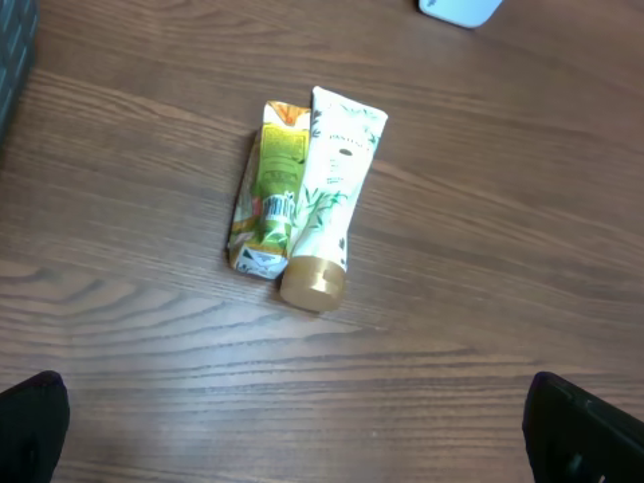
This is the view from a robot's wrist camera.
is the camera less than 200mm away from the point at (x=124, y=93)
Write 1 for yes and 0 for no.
0
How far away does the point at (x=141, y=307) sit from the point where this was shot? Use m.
About 0.316m.
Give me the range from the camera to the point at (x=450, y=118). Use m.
About 0.478m.
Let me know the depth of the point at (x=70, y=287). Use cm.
About 30.3cm.
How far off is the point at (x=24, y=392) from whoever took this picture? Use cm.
About 7.8cm.
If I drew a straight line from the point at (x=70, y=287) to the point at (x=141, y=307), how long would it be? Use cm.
About 5.2cm.
